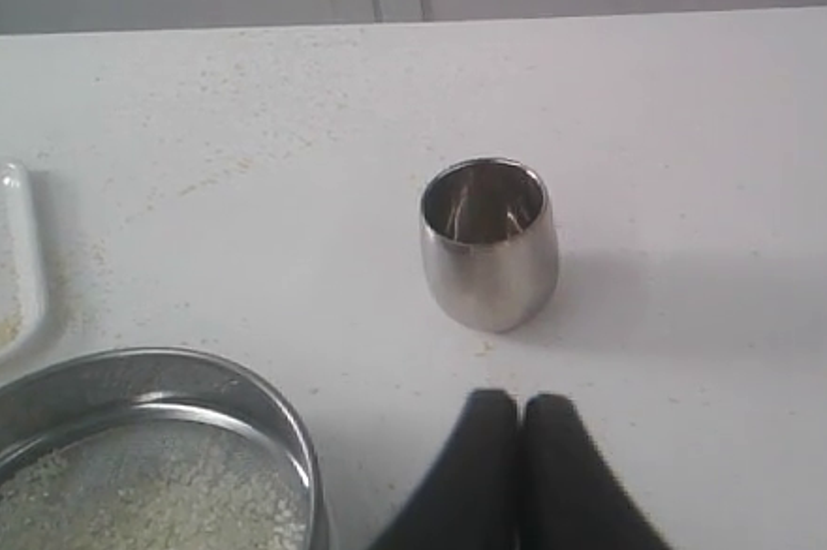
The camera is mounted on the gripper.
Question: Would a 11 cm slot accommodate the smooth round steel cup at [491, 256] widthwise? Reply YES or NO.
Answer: YES

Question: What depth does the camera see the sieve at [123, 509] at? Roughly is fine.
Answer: 18 in

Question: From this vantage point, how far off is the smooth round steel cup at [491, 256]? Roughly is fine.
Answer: 18 in

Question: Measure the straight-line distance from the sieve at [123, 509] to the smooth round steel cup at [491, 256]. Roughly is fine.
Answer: 8 in

